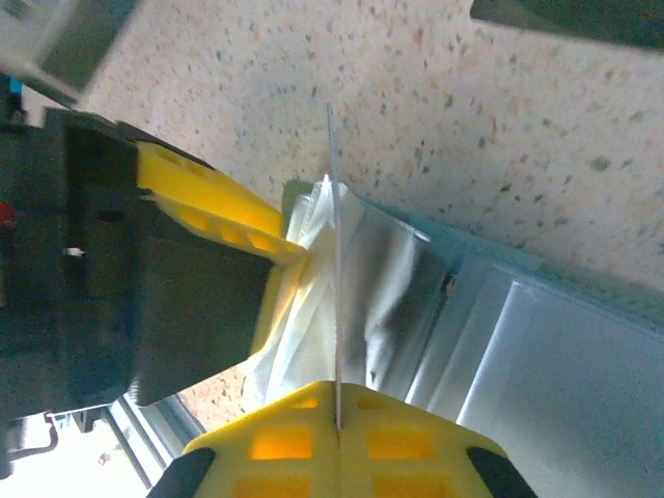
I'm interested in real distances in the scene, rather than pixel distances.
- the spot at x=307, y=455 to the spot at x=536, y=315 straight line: 3 in
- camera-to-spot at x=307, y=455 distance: 3 in
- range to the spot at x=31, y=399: 3 in
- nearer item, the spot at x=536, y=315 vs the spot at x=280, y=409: the spot at x=280, y=409
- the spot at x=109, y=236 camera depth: 4 in
